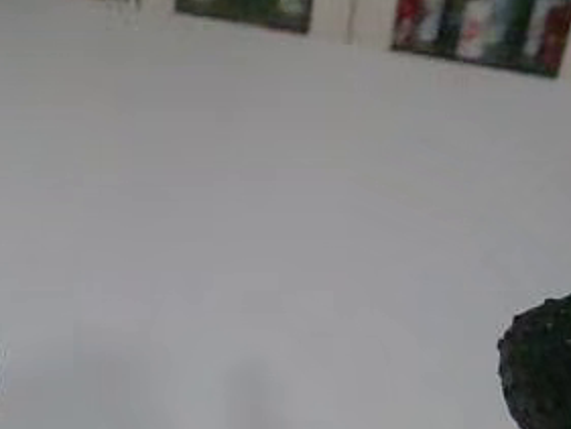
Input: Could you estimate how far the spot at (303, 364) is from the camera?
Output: 29 cm
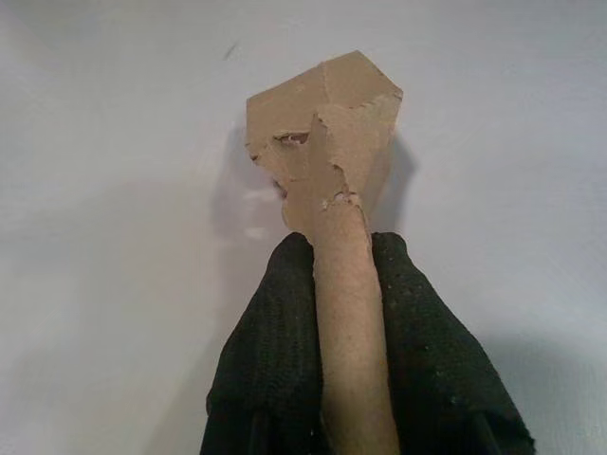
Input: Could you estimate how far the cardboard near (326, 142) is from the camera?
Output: 9 cm
